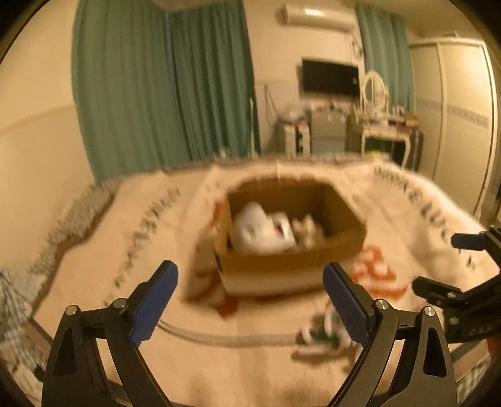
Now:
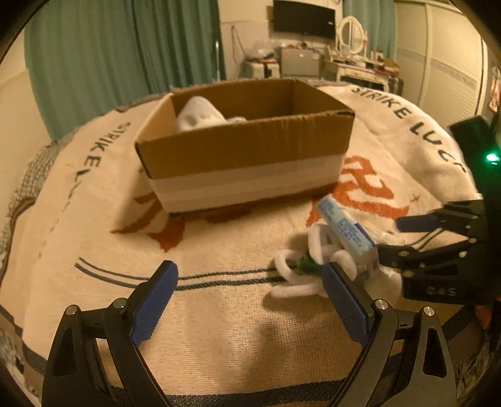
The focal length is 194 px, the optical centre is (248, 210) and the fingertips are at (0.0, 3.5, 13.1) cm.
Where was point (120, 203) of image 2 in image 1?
[182, 275]
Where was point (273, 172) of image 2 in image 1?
[307, 276]
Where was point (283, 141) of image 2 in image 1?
[315, 259]
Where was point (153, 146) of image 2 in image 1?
[231, 260]
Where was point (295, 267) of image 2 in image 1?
[314, 336]
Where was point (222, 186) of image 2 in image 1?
[272, 284]
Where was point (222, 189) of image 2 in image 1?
[272, 285]
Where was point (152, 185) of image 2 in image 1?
[220, 275]
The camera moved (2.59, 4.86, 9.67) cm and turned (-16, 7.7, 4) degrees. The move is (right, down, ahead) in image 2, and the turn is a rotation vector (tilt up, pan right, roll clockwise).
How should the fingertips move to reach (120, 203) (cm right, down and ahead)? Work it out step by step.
Match in image 1: (182, 275)
Lens distortion: too large to triangulate
Estimated depth ≈ 24.3 cm
Right of the camera ≈ -19.2 cm
Down from the camera ≈ -1.0 cm
From the fingertips = (right, down, depth) - fingertips = (-19.2, -1.0, 24.3) - (0.0, 3.5, 13.1) = (-19.2, -4.5, 11.2) cm
Would the fingertips close on that exact spot? no
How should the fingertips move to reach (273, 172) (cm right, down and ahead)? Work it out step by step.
Match in image 1: (307, 276)
Lens distortion: too large to triangulate
Estimated depth ≈ 18.4 cm
Right of the camera = (x - centre x) × depth / focal length = (273 - 248) × 18.4 / 194 = 2.4 cm
Down from the camera = (y - centre y) × depth / focal length = (172 - 210) × 18.4 / 194 = -3.6 cm
From the fingertips = (right, down, depth) - fingertips = (2.4, -3.6, 18.4) - (0.0, 3.5, 13.1) = (2.4, -7.1, 5.3) cm
Would the fingertips close on that exact spot? no
